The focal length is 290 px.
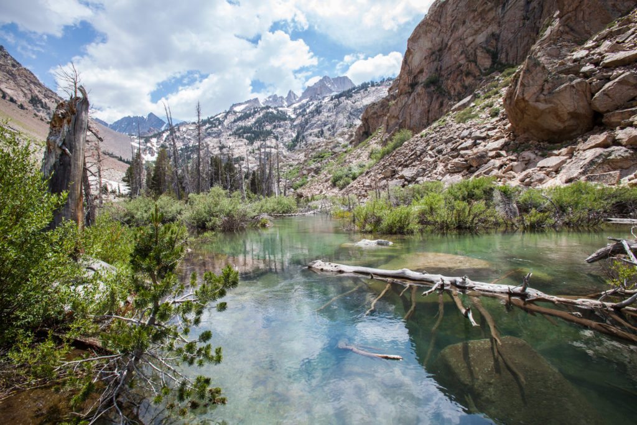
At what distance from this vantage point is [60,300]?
3.21m

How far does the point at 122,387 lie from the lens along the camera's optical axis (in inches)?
120

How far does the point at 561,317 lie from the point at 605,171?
57.3ft

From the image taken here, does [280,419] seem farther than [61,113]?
No

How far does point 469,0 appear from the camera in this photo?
131 ft

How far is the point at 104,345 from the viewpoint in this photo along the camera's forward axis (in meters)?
2.45

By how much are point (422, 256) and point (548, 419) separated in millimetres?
7355

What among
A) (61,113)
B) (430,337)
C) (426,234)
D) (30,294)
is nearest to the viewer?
(30,294)

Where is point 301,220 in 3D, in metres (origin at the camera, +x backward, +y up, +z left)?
(-29.09, -0.80, 1.70)

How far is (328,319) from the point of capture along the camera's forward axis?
5.80 meters

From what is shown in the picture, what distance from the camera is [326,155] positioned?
3100 inches

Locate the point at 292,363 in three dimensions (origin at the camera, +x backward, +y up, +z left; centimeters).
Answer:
(-436, -224, 39)

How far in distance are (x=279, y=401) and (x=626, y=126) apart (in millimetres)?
25152

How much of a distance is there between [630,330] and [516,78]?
26.0 metres

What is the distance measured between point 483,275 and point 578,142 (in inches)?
778

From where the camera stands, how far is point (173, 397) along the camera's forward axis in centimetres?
340

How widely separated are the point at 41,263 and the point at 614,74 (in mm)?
29142

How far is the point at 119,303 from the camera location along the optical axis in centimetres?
350

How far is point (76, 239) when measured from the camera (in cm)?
383

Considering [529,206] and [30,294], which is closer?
[30,294]

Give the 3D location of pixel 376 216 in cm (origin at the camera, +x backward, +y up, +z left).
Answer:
(-1755, -26, -348)

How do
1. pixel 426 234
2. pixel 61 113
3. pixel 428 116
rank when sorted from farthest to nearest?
pixel 428 116 → pixel 426 234 → pixel 61 113
